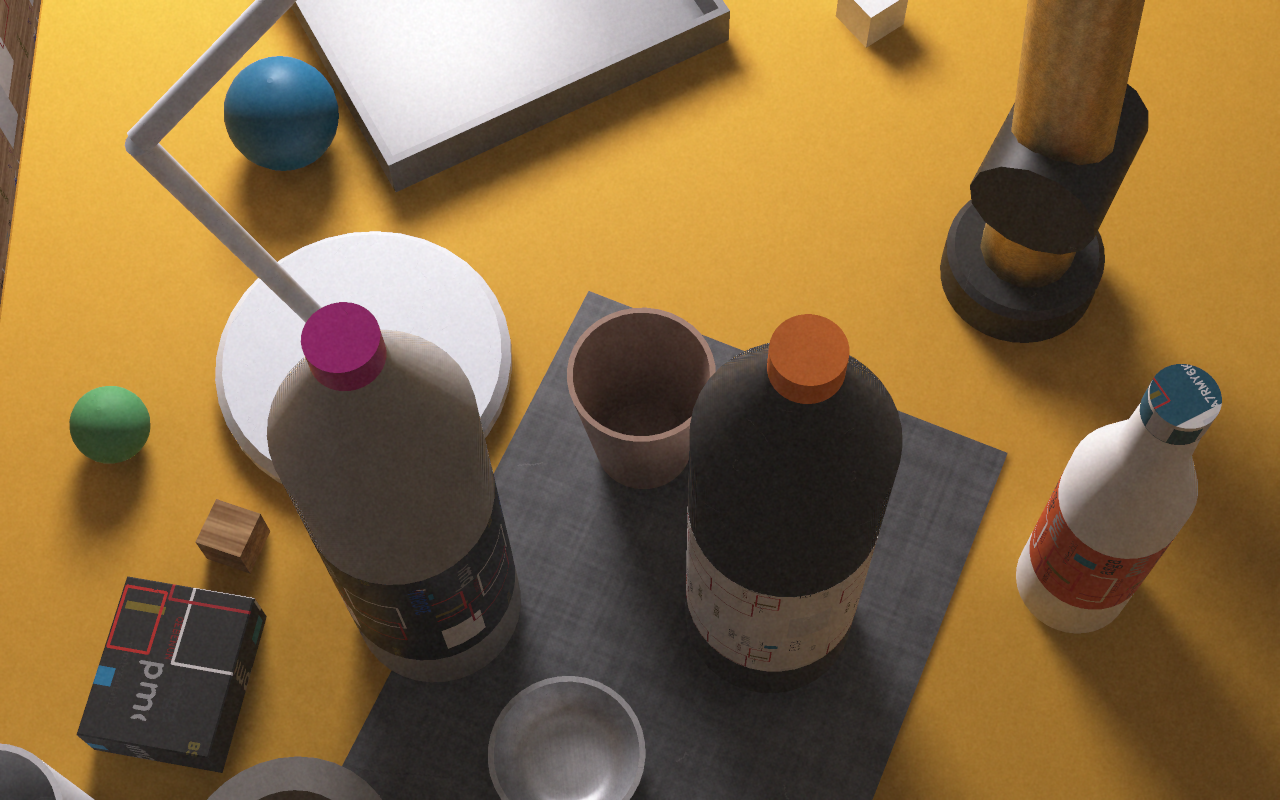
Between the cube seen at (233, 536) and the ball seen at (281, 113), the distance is 0.247 m.
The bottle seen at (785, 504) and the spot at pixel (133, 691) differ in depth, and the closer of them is the bottle seen at (785, 504).
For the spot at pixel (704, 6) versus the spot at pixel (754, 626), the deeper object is the spot at pixel (704, 6).
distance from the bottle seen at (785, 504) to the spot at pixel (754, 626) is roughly 0.139 m
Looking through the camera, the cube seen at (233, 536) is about 0.939 m away.
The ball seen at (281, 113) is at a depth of 1.012 m.
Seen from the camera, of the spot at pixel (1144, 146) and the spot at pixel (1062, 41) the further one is the spot at pixel (1144, 146).
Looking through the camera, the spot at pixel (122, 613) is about 0.916 m away.
